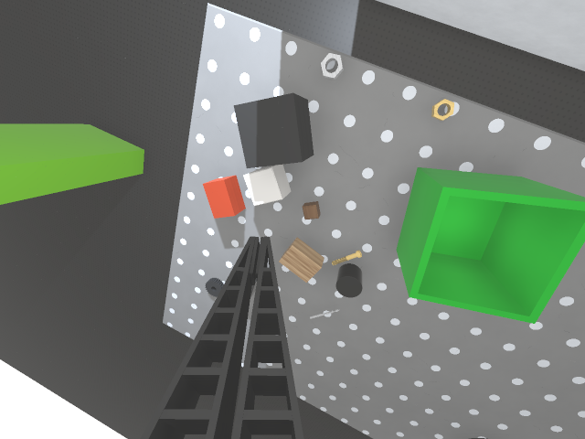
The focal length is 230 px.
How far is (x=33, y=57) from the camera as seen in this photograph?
53.27 inches

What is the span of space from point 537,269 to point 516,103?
1.03 metres

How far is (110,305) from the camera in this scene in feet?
6.82

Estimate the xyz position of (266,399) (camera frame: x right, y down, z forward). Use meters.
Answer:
(-0.218, 1.506, 1.951)

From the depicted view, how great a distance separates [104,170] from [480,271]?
153.5 centimetres

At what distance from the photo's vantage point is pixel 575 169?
214mm

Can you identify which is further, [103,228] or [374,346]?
[103,228]

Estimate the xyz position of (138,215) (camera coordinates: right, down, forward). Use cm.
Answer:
(-104.8, -2.8, 158.3)

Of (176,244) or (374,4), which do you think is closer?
(176,244)

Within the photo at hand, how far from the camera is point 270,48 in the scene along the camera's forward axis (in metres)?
0.24

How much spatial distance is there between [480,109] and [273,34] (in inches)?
8.44

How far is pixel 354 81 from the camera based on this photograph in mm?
236

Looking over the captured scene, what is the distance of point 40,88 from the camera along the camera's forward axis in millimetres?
1420

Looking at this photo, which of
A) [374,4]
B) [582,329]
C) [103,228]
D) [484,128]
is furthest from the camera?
[103,228]

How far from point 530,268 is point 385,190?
0.14 meters

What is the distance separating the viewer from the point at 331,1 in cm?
89.4

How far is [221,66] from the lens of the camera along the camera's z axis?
0.869 feet
